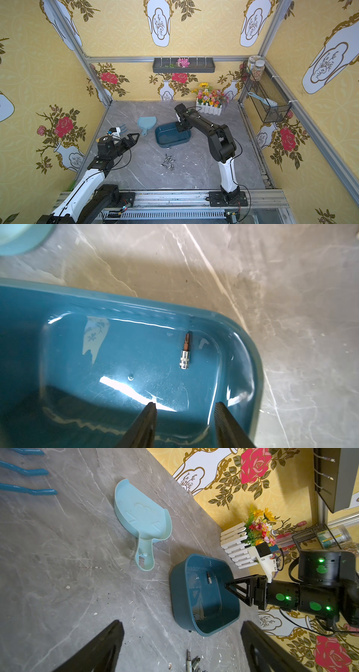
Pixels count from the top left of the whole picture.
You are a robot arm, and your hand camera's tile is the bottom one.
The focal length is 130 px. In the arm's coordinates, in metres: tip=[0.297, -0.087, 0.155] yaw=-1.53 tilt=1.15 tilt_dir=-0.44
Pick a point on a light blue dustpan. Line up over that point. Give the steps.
Light blue dustpan: at (143, 515)
Spot straight below the gripper: (108, 626)
Gap right in the picture ~ 0.024 m
Gap up in the picture ~ 0.221 m
Picture right, in the arm's axes = (cos(yaw), sin(yaw)) = (cos(-1.53), sin(-1.53)) = (0.041, -0.999)
Picture up, in the arm's axes = (-sin(yaw), cos(yaw)) = (0.999, 0.041)
Move = gap right * picture right + gap up * picture up = 0.024 * (0.041, -0.999) + 0.221 * (0.999, 0.041) = (0.222, -0.015) m
New position = tip + move = (0.297, -0.087) + (0.222, -0.015) = (0.519, -0.102) m
Length of the move = sqrt(0.222**2 + (-0.015)**2) = 0.223 m
Lined up already (within 0.02 m)? 0.223 >= 0.02, so no
